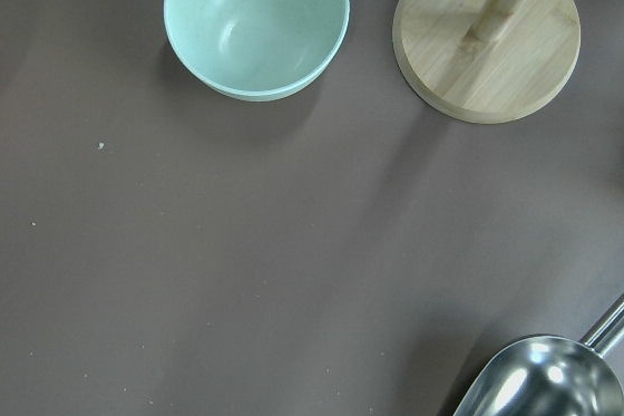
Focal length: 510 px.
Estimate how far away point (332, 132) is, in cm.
41.9
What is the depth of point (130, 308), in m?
0.40
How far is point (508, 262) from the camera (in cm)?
40.4
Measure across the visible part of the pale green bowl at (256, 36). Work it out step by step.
Real size: about 12.5 cm
Edge pixels: (168, 37), (343, 37)
Apparent size = 343 - 168 = 175 px
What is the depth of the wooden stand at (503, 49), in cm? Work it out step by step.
Real size: about 14.7 cm
Edge pixels: (395, 49), (578, 49)
Apparent size = 578 - 395 = 183 px
Distance from the camera = focal length * real size / apparent size = 510 * 14.7 / 183 = 41.0 cm
